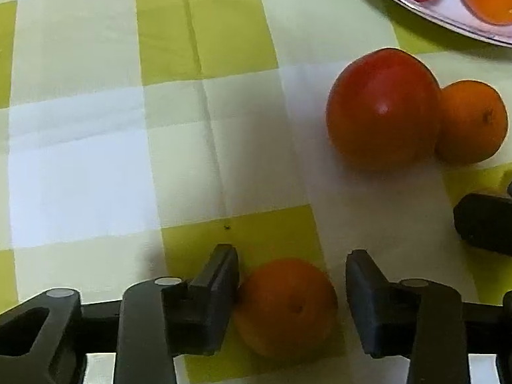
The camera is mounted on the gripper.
Turned a quarter turn clockwise, would the small orange at (471,107) sit above the big red-orange tomato at (382,107) in the picture? -> no
If this image were projected onto a thin screen and watched from behind the screen, would the big red-orange tomato at (382,107) appear to the left or right of the small orange at (471,107)? -> right
